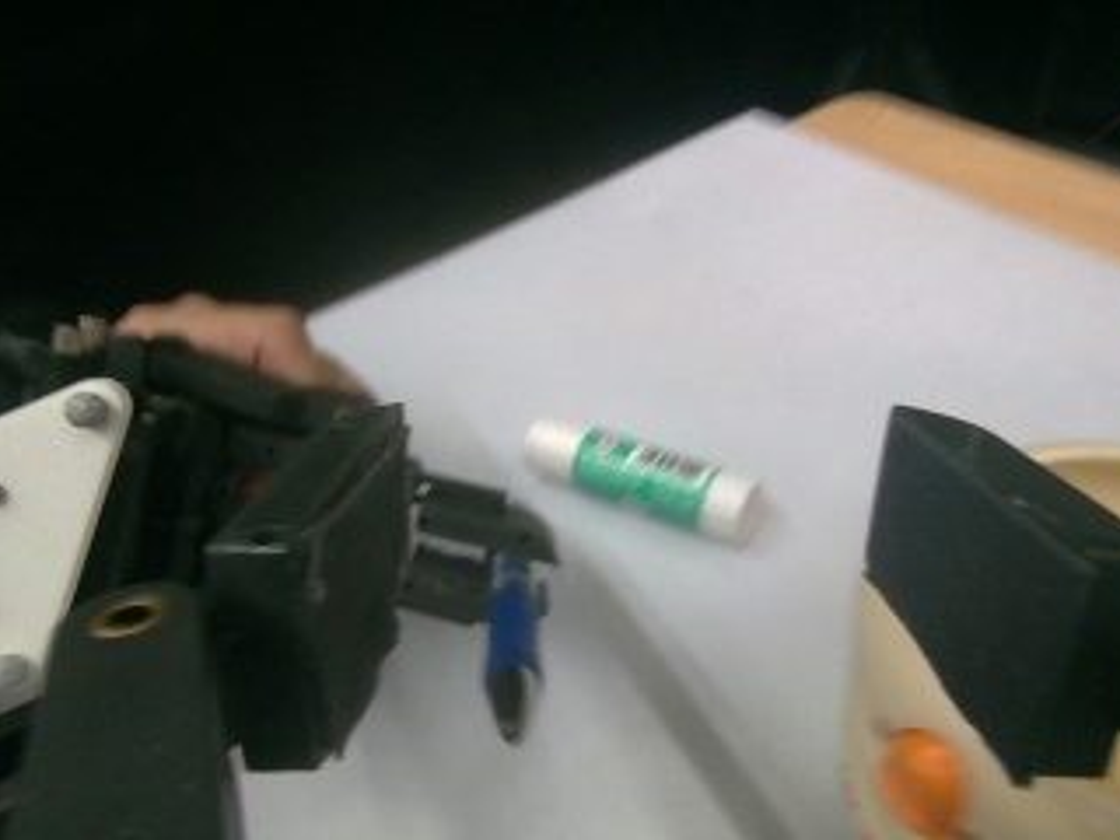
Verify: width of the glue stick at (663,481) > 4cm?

no

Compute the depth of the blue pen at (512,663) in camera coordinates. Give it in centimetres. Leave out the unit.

19.1

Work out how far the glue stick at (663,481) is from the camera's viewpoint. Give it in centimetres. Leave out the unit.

28.6

